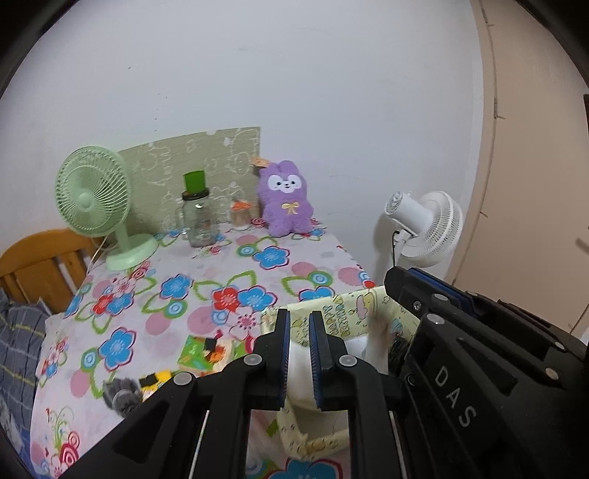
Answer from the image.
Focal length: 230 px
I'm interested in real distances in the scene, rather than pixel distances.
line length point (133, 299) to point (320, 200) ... 63 cm
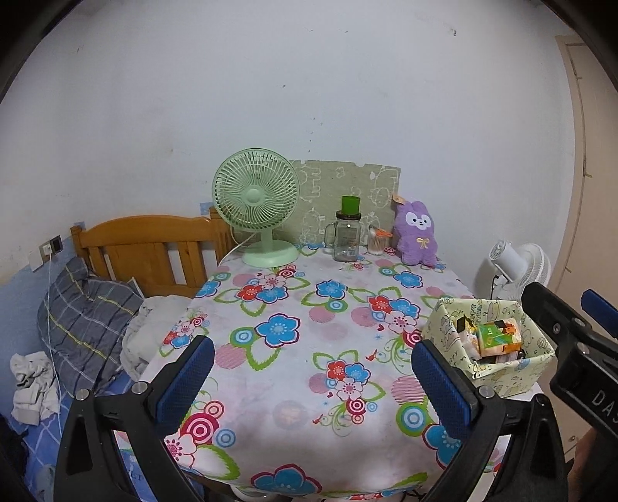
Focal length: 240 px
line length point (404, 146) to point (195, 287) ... 95 cm
